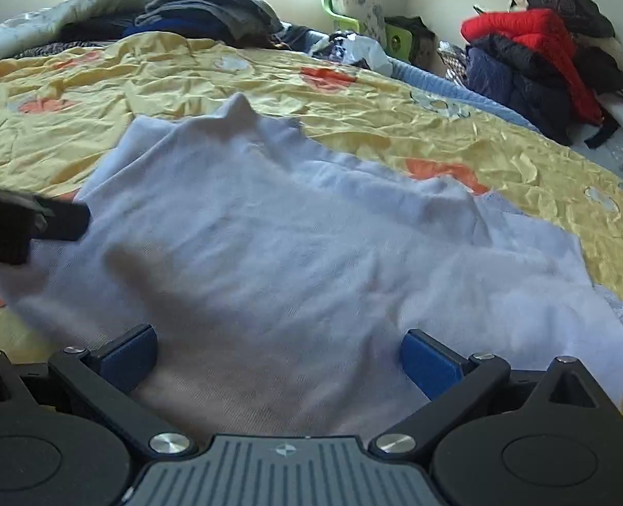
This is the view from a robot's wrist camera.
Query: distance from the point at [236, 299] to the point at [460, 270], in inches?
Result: Roughly 5.1 in.
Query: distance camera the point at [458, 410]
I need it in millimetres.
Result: Roughly 69 mm.
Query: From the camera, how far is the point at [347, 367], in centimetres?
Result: Roughly 15.1 cm.
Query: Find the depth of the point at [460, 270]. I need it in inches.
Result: Roughly 8.4 in.
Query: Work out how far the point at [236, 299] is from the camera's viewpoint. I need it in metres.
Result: Roughly 0.165 m.
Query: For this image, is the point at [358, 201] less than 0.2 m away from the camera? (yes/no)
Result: No.
